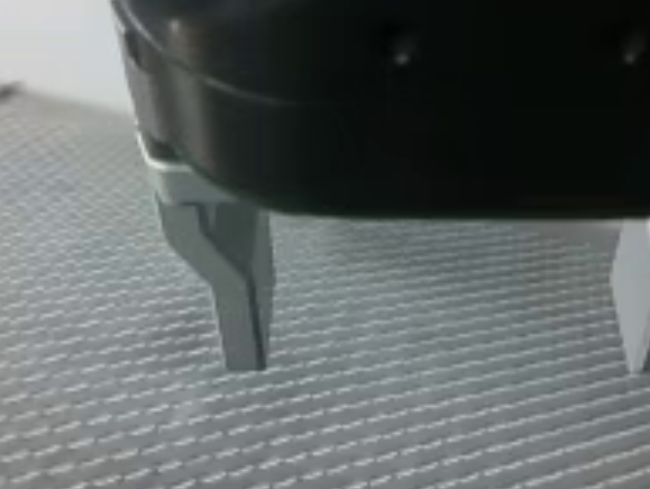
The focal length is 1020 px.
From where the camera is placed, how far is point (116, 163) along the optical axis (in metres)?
0.771

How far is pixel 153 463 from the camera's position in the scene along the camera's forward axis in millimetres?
449

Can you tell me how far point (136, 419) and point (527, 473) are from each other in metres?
0.188

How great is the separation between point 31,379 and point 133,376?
4.7cm

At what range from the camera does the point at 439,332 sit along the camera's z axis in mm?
609

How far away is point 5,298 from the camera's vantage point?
1.839 feet

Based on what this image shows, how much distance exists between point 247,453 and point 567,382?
206 millimetres

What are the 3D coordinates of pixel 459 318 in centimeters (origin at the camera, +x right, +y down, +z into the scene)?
(8.4, 4.6, 63.0)

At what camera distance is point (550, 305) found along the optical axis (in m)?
0.669

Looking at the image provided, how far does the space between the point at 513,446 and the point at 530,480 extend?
0.089 feet

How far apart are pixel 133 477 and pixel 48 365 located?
9.5 cm

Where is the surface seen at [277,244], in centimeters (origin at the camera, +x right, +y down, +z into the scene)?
(-3.2, 0.0, 68.8)

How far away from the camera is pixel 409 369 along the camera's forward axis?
561 mm

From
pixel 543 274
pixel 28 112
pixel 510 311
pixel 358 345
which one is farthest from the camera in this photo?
pixel 28 112

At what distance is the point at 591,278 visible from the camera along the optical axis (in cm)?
72.6

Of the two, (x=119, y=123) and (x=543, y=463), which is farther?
(x=119, y=123)

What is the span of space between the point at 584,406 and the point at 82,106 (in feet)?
1.686

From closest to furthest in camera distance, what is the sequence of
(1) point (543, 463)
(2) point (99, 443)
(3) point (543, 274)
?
(2) point (99, 443)
(1) point (543, 463)
(3) point (543, 274)

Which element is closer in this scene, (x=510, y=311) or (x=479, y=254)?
(x=510, y=311)

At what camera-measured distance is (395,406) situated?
20.63 inches

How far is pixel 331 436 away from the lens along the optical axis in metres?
0.489

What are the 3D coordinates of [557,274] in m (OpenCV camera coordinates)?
(0.165, 0.021, 0.720)
